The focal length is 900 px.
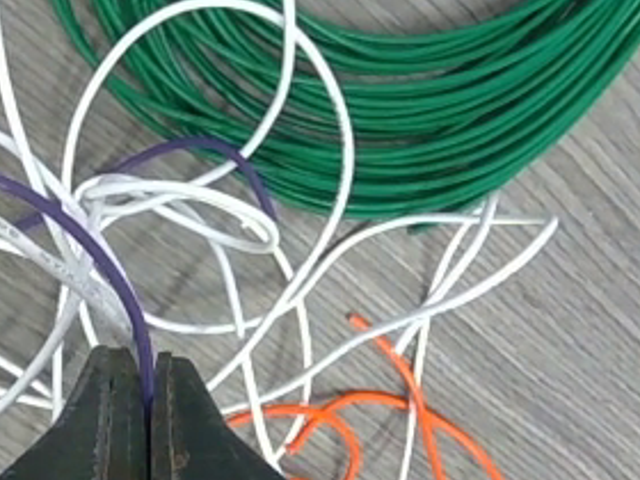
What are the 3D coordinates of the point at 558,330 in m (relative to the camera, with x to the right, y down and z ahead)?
(0.058, 0.023, 0.235)

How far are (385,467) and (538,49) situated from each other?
0.336ft

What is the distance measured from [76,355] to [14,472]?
0.313 ft

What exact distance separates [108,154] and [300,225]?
0.150 ft

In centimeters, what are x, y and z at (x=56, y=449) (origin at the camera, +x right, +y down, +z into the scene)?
(-2.9, 2.3, 9.6)

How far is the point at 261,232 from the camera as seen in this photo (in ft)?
0.621

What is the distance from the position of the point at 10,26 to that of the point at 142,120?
3.1cm

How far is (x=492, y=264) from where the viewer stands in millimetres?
223

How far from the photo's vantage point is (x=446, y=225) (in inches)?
8.44

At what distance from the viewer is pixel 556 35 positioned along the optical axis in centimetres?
20.0

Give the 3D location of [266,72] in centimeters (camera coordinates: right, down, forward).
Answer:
(-1.1, -3.3, 17.8)

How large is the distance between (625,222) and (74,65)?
5.55 inches

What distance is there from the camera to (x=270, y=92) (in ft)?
0.601

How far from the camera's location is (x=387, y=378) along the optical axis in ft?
0.713

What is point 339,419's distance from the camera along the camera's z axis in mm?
214

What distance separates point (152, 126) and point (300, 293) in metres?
0.051

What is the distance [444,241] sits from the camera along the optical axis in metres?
0.215

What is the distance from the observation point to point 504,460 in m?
0.237
